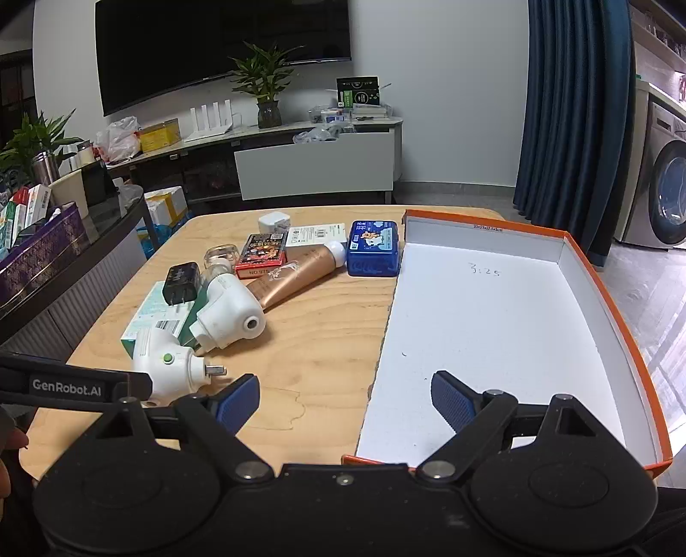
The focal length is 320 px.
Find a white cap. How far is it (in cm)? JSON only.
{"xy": [337, 248], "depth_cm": 36.4}
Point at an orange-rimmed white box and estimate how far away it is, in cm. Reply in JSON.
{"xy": [501, 304], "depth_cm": 31.2}
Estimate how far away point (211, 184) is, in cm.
131.9
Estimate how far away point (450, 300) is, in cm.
32.4
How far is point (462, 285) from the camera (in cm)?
34.2
